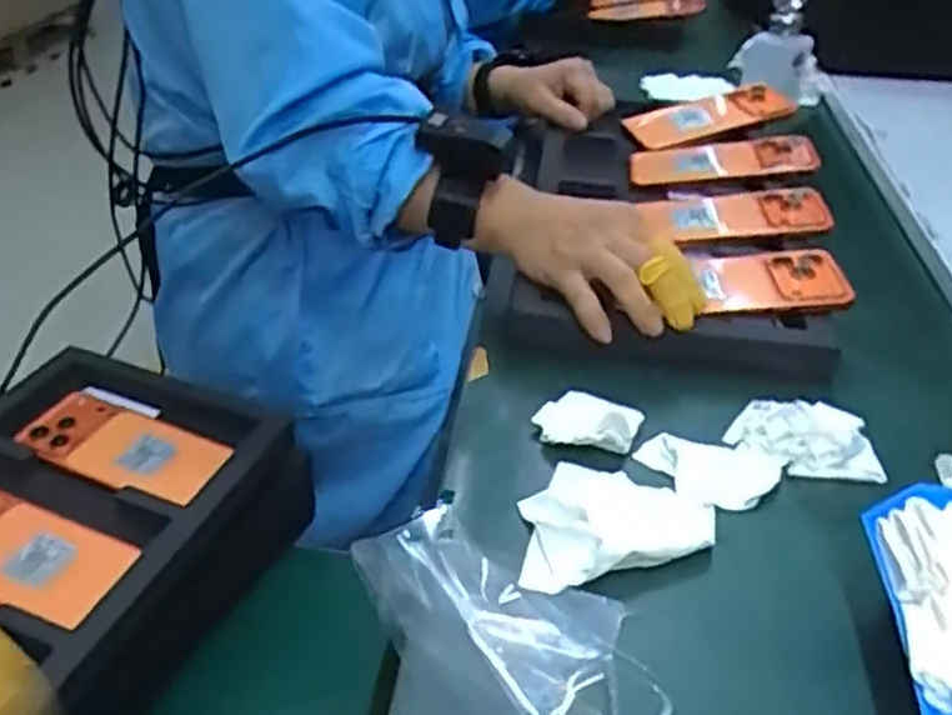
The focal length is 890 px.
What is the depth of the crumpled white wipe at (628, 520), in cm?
49.7
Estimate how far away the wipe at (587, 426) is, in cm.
56.0
